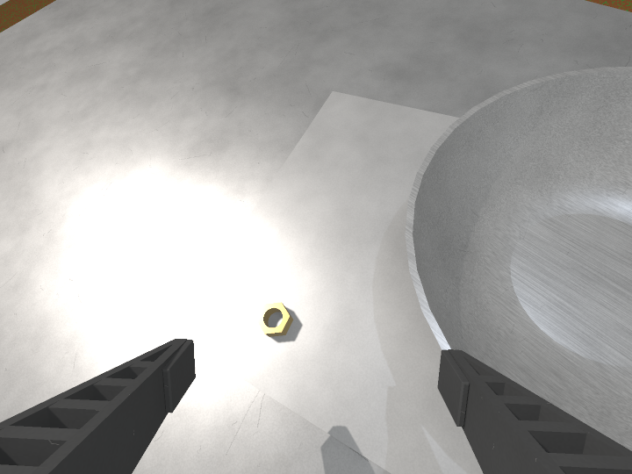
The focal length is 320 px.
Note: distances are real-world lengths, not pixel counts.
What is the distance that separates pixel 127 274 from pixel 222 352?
0.09 meters

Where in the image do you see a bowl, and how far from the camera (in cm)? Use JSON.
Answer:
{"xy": [535, 240], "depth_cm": 17.2}

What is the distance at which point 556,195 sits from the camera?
0.590ft

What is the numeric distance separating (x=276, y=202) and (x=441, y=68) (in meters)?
0.17

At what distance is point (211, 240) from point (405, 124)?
6.15 inches

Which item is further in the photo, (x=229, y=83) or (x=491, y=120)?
(x=229, y=83)

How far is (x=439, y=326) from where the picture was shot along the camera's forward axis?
0.384 feet

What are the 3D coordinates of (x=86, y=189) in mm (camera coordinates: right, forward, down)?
(-184, 260, -38)

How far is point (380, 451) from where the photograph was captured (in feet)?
0.47

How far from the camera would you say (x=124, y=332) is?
0.643 feet

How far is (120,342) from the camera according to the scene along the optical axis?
193 mm

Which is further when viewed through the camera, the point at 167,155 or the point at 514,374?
the point at 167,155

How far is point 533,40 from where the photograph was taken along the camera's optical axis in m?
0.25

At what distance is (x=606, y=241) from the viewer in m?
0.17

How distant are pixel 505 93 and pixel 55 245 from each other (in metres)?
0.30

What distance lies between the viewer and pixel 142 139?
0.906 ft

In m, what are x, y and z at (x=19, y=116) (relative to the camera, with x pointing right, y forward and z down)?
(-0.298, 0.326, -0.121)

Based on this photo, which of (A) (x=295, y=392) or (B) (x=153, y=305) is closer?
(A) (x=295, y=392)

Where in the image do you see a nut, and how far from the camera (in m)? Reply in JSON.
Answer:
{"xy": [267, 315], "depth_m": 0.179}
